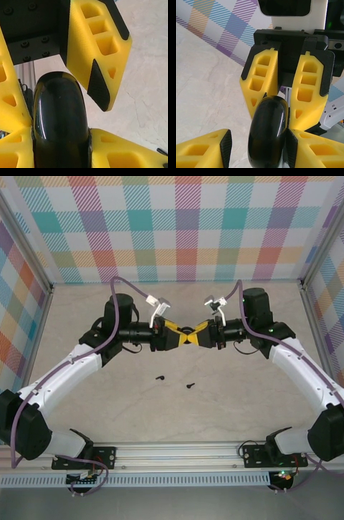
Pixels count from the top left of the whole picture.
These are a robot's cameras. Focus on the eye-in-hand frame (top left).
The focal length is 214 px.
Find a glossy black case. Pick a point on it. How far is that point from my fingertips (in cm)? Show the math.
Where the fingertips would meet: pixel (62, 141), depth ≈ 9.3 cm
Glossy black case: pixel (59, 136), depth ≈ 7.1 cm
Forward = object depth - fingertip depth = 7.1 - 9.3 = -2.2 cm
Right of the fingertips ≈ -0.1 cm
Down from the fingertips ≈ -1.0 cm
Distance = √(forward² + right² + down²) = √((-2.2)² + (-0.1)² + (-1.0)²) = 2.4 cm
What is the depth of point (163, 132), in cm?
35.7
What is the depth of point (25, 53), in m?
0.16
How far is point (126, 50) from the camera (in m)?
0.11
